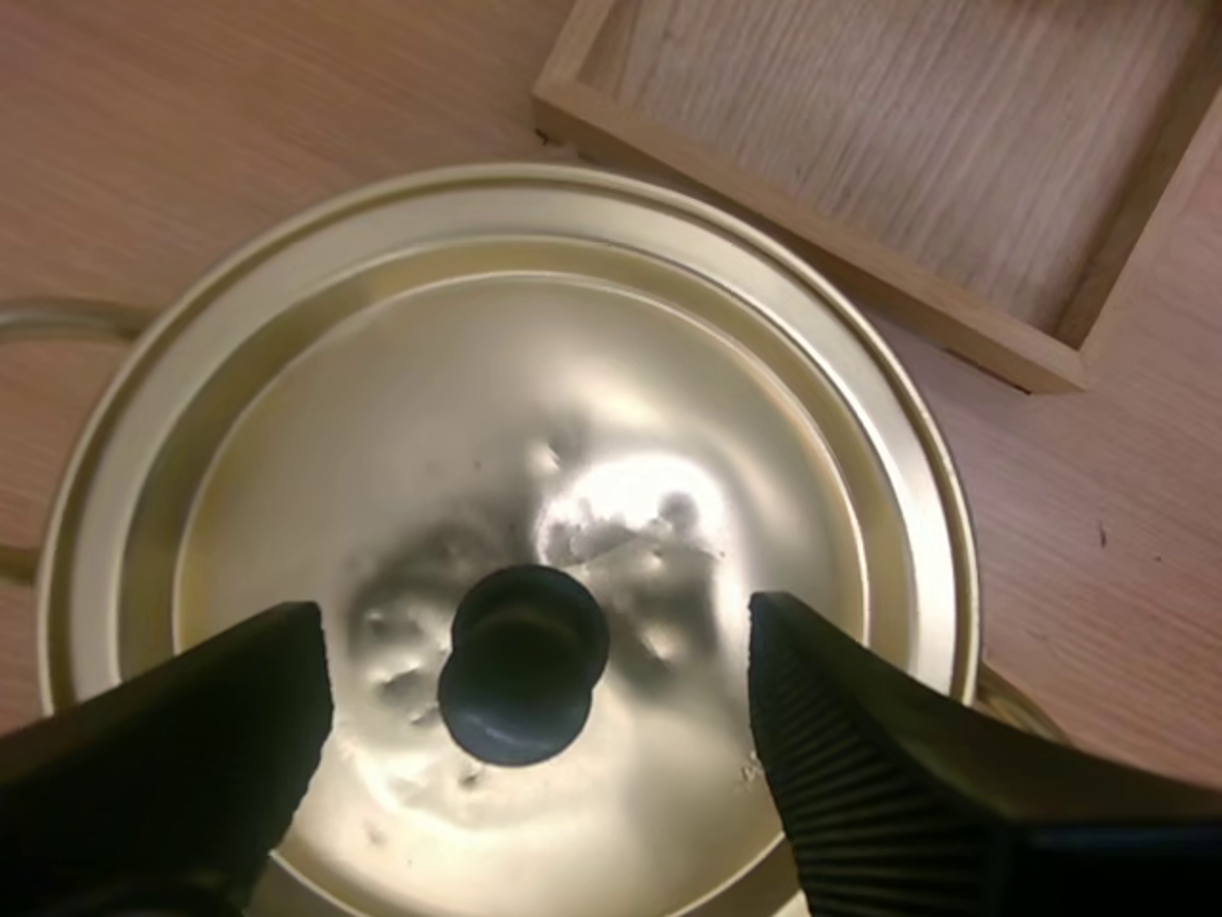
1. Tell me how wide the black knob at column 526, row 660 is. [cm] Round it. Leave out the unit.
2
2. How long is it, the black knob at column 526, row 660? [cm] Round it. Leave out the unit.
3
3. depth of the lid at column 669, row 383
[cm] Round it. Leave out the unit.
14
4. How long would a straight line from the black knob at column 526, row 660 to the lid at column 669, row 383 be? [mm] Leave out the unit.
58
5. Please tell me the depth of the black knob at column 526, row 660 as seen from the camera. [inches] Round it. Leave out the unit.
4
